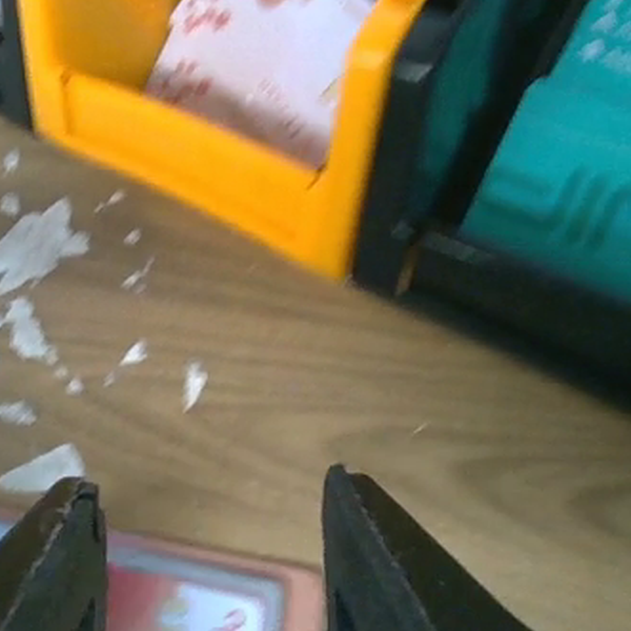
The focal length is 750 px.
> How much space is there between your fingertips and the holder at (237,187) in mm?
132
